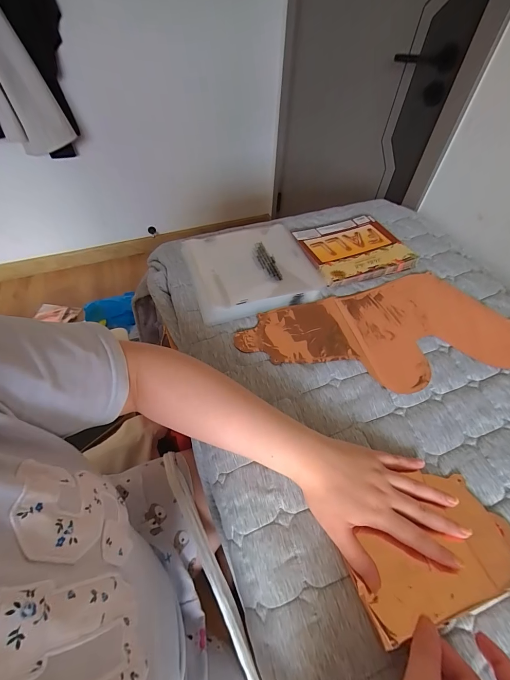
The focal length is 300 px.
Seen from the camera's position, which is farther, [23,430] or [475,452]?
[475,452]

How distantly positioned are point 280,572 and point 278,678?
83mm

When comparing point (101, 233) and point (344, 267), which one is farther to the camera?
point (101, 233)

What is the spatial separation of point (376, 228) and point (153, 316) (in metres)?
0.54

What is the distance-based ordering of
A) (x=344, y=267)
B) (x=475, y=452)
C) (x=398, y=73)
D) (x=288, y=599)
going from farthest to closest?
(x=398, y=73) → (x=344, y=267) → (x=475, y=452) → (x=288, y=599)

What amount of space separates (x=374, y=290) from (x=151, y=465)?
527 millimetres

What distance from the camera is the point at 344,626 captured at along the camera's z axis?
272 millimetres

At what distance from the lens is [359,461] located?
0.33m

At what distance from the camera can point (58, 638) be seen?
185mm

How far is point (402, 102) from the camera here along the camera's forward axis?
92.5 centimetres

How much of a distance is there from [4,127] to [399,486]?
1.45 meters

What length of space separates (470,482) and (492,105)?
87.5 centimetres

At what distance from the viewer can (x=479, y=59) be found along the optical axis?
2.212 feet

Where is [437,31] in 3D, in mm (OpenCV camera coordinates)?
(458, -777, 751)

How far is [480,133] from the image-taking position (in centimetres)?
75.5

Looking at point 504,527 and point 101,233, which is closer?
point 504,527

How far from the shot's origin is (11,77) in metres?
0.88

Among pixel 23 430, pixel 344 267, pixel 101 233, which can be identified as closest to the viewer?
pixel 23 430

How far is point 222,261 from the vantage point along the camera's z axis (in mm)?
567

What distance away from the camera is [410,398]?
41.2 cm

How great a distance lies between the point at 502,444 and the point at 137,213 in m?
1.70

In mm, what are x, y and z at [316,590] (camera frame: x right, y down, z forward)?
(60, 241, 288)

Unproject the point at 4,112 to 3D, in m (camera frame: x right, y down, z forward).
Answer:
(-0.784, -0.712, 0.934)
